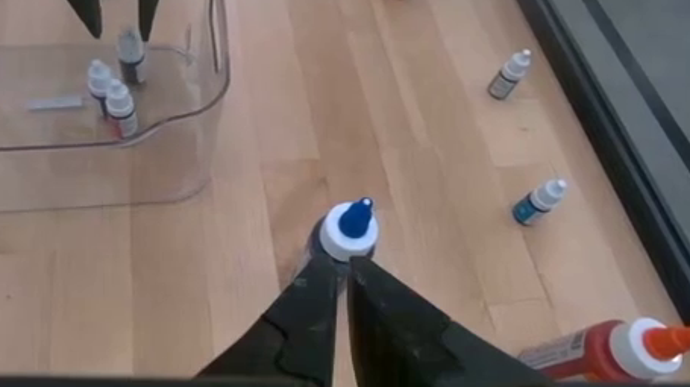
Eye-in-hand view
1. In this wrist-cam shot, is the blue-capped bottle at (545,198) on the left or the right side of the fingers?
right
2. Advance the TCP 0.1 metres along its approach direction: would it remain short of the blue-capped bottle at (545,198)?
yes
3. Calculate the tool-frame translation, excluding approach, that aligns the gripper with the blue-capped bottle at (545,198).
0.165 metres to the right, then 0.059 metres down
